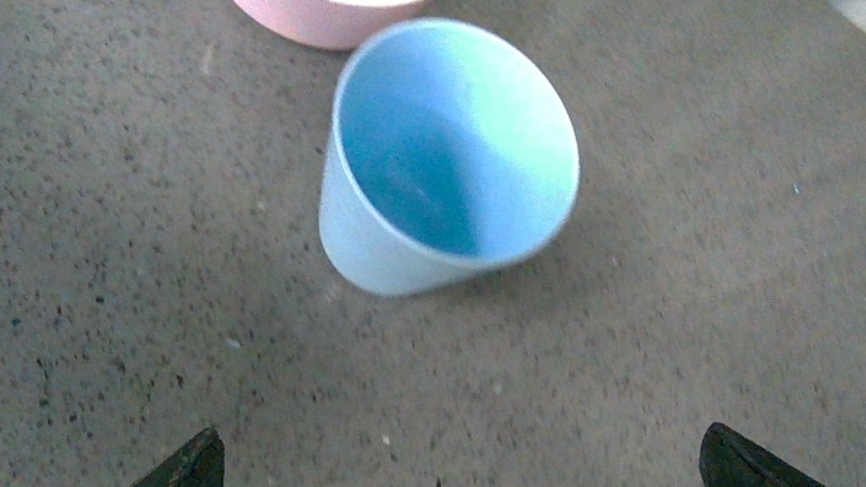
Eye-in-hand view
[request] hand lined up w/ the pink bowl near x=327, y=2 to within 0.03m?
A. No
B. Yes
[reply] A
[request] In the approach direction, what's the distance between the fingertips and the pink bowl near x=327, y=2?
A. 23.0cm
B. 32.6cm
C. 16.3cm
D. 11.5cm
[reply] C
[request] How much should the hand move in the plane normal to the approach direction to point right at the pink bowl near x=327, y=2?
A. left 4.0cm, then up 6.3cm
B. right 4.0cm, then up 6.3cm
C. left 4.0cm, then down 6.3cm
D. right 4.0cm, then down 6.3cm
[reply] A
